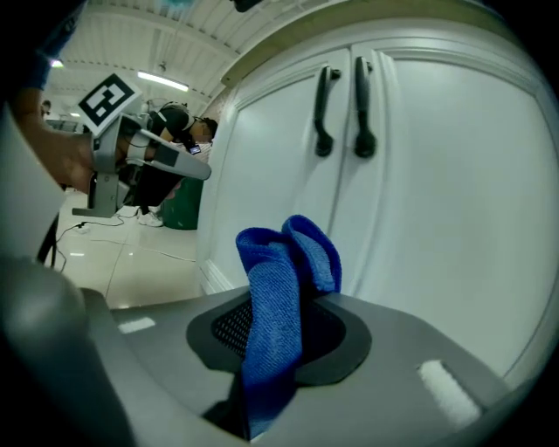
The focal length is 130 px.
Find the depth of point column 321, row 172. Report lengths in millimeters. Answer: About 116 mm.
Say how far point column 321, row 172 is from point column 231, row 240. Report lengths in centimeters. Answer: About 17.9 cm.
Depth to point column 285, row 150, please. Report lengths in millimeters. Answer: About 150 mm.
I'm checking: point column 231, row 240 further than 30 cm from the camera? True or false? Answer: False.
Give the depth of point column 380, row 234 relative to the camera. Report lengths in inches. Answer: About 3.3 in.
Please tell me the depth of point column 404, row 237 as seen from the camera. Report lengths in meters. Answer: About 0.073 m.
